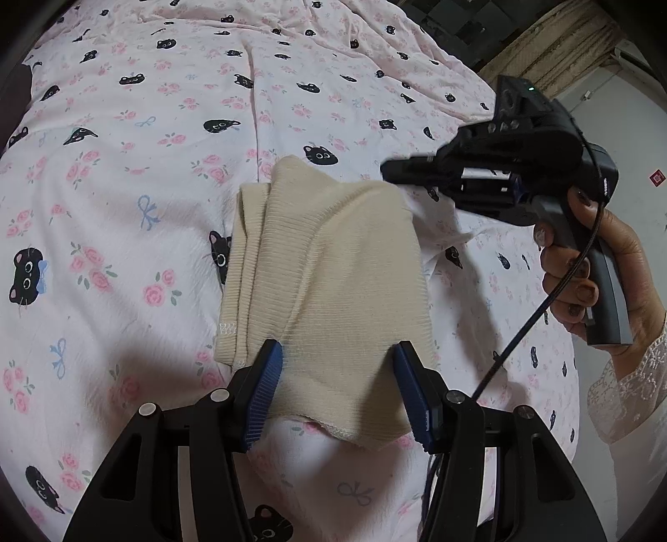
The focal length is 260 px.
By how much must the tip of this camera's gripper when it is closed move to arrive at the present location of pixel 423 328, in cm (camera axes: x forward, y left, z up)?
(0.3, -4.9, 0.9)

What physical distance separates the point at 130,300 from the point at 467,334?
247 mm

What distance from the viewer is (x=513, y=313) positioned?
287 mm

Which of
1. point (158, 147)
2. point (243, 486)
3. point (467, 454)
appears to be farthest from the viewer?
point (158, 147)

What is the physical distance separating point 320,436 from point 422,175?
17.8 centimetres

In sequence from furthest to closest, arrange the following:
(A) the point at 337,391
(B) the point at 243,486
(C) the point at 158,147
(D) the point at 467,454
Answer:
(C) the point at 158,147
(A) the point at 337,391
(B) the point at 243,486
(D) the point at 467,454

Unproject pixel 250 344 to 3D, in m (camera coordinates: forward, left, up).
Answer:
(0.110, 0.038, -0.028)

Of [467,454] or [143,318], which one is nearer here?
[467,454]

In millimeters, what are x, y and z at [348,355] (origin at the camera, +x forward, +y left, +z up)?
(117, -7, -34)

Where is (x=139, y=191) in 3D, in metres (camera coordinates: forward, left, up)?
(0.105, 0.107, 0.050)

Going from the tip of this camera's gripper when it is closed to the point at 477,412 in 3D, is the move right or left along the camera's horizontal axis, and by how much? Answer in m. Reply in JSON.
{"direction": "right", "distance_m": 0.047}

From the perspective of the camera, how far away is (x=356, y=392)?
0.375ft

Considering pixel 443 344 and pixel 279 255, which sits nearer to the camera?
pixel 279 255

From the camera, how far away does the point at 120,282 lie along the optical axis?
93 millimetres

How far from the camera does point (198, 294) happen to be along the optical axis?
11.4cm

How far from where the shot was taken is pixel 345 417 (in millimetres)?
110

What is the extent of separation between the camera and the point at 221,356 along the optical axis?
0.107 m

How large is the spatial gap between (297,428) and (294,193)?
0.124 meters

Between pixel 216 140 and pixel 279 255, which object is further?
pixel 216 140

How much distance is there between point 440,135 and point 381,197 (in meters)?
0.376

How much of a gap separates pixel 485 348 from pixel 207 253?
25.3 cm

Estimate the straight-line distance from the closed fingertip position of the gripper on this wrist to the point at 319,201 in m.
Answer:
0.083

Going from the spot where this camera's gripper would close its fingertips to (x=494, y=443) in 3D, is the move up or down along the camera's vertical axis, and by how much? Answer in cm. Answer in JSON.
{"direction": "down", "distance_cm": 1.9}

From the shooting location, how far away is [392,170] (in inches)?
6.93

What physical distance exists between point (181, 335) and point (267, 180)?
0.117 m

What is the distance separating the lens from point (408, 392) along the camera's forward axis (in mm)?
94

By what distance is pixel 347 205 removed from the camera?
151 millimetres
